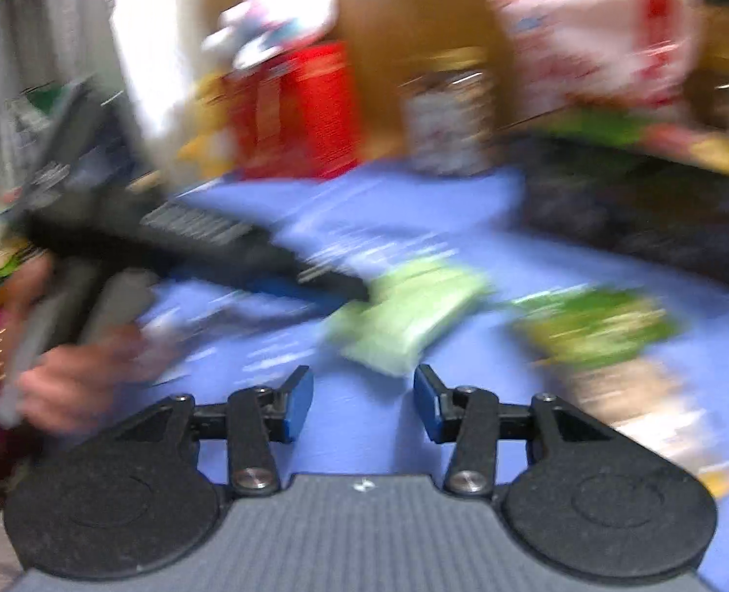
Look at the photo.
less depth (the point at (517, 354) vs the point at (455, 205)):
point at (517, 354)
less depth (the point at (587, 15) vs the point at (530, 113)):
point at (587, 15)
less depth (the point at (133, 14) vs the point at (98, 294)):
point at (98, 294)
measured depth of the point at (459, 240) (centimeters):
27.0
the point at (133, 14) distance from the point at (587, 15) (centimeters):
90.7
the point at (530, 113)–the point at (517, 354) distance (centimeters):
31.2
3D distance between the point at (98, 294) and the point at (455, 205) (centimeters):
30.6
